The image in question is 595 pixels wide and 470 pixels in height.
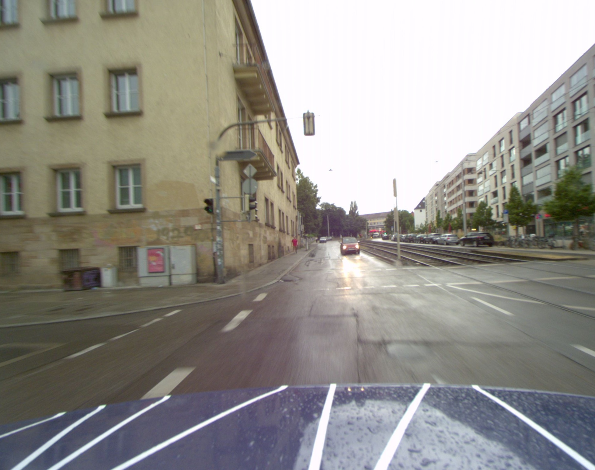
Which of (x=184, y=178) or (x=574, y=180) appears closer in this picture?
(x=184, y=178)

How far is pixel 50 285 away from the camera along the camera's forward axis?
39.9 ft

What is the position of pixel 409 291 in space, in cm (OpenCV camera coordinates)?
(371, 184, 854)

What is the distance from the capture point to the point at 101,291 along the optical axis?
11.4m

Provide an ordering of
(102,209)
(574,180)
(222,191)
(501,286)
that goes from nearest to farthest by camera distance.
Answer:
(501,286) → (222,191) → (102,209) → (574,180)

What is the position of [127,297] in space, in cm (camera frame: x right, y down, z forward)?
(-527, 199, 950)

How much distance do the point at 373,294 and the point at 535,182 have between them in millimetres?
47178

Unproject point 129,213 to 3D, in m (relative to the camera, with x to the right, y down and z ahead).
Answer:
(-6.21, -0.79, 11.48)

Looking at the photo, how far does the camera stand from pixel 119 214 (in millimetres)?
11562

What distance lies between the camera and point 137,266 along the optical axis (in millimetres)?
10959

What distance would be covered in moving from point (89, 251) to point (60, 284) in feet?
5.80

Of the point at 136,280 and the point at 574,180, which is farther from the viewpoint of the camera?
the point at 574,180

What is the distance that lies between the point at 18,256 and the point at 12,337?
8.49m

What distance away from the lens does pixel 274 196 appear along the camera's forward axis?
2172 cm

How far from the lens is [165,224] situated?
11.3m

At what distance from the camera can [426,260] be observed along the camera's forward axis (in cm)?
1823

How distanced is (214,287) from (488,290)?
367 inches

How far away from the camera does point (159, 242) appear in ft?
37.1

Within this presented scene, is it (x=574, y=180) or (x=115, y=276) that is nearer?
(x=115, y=276)

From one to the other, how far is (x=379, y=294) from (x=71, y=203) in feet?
41.0

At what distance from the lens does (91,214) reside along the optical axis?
11.9 meters

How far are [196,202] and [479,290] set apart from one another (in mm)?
10444

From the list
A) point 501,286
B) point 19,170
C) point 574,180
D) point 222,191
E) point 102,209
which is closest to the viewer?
point 501,286
